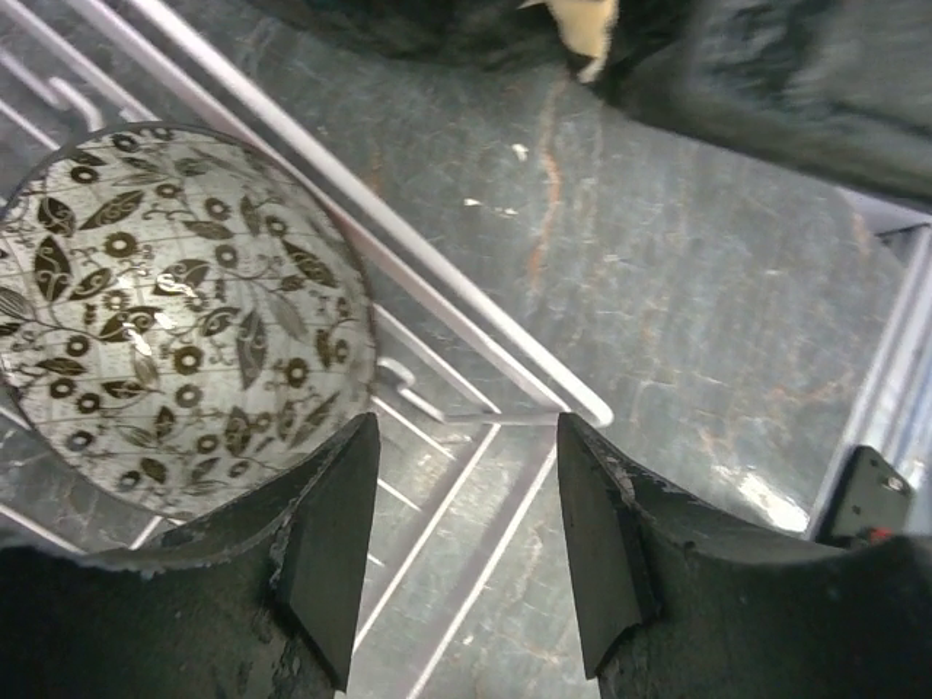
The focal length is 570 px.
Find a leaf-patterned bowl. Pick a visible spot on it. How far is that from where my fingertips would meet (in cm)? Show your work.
Where the fingertips would meet: at (466, 421), depth ≈ 14.9 cm
Leaf-patterned bowl: at (190, 342), depth ≈ 16.8 cm
Ahead = object depth − fingertip depth = 16.8 − 14.9 = 1.9 cm
Right of the fingertips ≈ -8.2 cm
Down from the fingertips ≈ -2.1 cm
Total distance = √(ahead² + right² + down²) = √(1.9² + (-8.2)² + (-2.1)²) = 8.7 cm
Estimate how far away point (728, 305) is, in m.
0.387
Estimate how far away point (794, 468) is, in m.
0.398
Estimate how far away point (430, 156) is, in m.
0.309
